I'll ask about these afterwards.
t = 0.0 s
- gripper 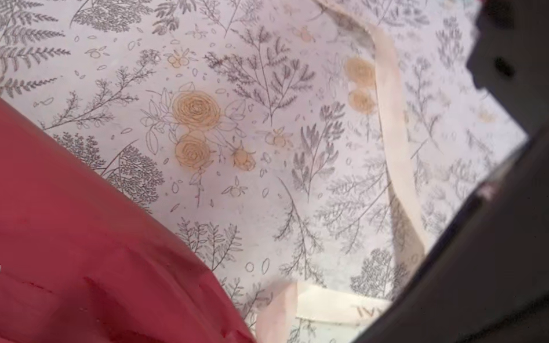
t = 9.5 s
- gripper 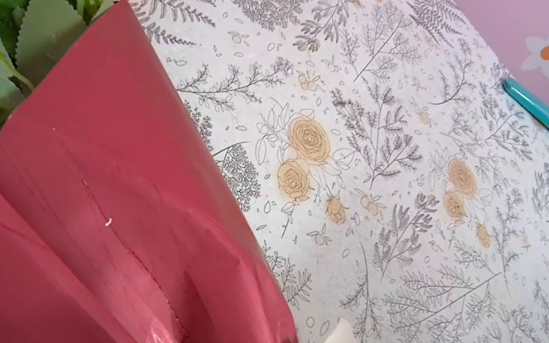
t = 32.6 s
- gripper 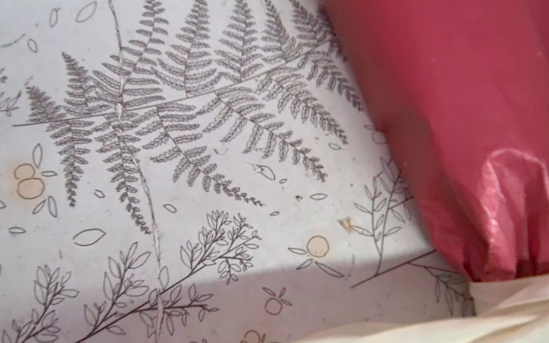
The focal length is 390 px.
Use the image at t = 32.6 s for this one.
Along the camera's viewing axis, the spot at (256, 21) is 7.2 inches out.
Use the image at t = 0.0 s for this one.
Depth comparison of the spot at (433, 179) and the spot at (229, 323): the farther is the spot at (433, 179).
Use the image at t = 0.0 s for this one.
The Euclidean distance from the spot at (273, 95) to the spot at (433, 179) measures 6.3 inches.
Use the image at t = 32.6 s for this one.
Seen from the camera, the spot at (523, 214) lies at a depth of 5.1 inches.
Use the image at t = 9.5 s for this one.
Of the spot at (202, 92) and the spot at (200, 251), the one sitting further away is the spot at (202, 92).
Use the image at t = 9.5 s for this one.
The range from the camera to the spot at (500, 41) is 24.2 inches.
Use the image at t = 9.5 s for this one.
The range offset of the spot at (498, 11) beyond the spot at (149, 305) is 17.4 inches.
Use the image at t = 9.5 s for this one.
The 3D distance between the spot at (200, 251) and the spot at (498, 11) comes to 23.7 inches.
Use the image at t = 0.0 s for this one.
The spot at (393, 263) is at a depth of 11.7 inches.
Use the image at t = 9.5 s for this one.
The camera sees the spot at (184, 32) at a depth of 11.4 inches.
